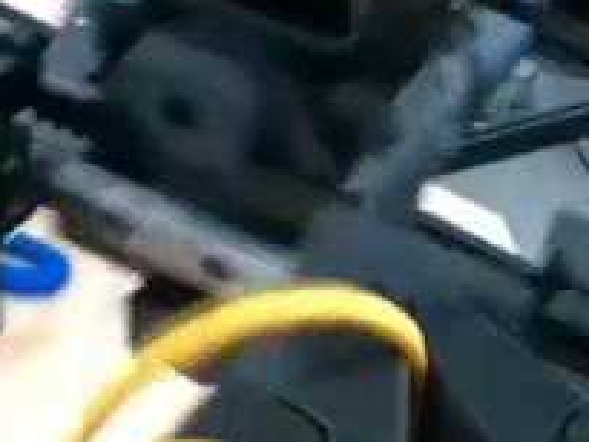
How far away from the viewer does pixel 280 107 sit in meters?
0.155

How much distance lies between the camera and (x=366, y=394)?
0.077m

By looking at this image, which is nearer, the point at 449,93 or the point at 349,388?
the point at 349,388

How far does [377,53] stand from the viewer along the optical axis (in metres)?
0.156

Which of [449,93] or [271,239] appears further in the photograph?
[449,93]

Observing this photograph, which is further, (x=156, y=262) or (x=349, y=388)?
(x=156, y=262)

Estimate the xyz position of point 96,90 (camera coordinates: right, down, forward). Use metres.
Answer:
(-0.034, -0.023, 0.162)

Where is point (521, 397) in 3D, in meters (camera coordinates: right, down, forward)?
(0.018, 0.014, 0.076)

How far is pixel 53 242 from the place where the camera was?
1.545ft

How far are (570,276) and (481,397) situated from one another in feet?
0.188

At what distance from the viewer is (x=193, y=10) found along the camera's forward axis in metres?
0.160

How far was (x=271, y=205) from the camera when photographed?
15.6 centimetres

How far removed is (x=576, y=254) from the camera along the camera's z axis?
126 mm

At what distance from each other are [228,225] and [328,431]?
9.2cm

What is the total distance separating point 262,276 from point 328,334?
6.4 centimetres

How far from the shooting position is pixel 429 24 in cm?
15.8
